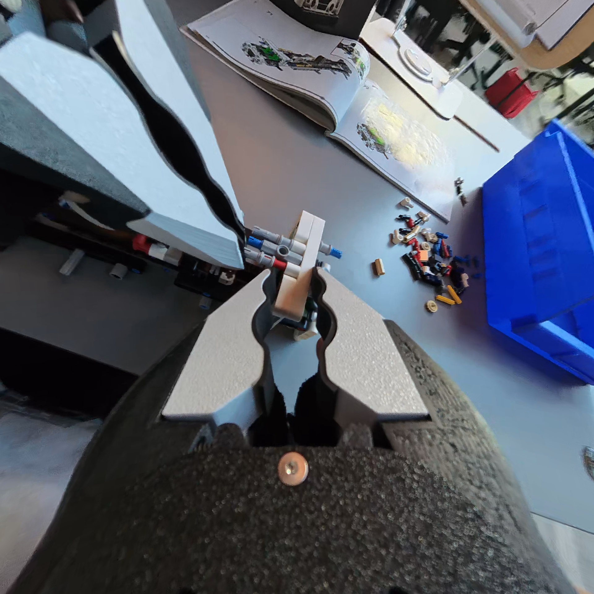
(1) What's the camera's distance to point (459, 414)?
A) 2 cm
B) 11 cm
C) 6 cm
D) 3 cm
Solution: C
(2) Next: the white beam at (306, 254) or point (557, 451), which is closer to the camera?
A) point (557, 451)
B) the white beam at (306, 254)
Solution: B
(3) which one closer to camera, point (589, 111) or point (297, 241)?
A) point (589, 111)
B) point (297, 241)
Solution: B
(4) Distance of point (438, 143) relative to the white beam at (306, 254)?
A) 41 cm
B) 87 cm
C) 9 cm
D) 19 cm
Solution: A
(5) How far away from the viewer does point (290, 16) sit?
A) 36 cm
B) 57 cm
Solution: A
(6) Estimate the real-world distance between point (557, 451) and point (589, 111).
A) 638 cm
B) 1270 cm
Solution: A
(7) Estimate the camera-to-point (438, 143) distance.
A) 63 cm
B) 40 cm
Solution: B
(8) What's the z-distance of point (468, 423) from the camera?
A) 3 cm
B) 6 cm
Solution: B
